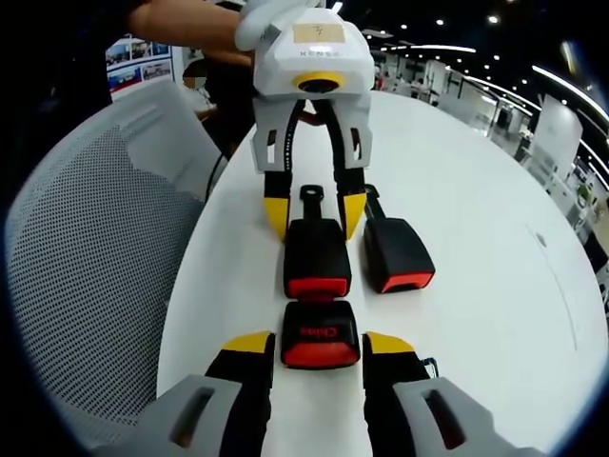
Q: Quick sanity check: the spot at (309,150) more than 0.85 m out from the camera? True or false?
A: false
